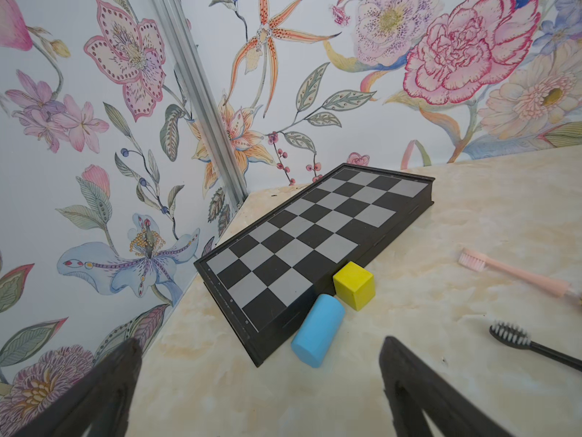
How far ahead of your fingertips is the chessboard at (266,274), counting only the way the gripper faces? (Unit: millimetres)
161 millimetres.

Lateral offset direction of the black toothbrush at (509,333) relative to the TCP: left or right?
Right.

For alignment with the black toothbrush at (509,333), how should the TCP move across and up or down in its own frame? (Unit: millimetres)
180 millimetres to the right and 66 millimetres down.

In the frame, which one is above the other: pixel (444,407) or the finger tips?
The finger tips.

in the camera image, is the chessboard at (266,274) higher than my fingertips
Yes.

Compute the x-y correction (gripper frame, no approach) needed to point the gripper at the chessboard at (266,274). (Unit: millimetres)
5 millimetres to the right and 99 millimetres down.

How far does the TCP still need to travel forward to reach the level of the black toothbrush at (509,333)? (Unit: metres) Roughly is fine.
0.06 metres.

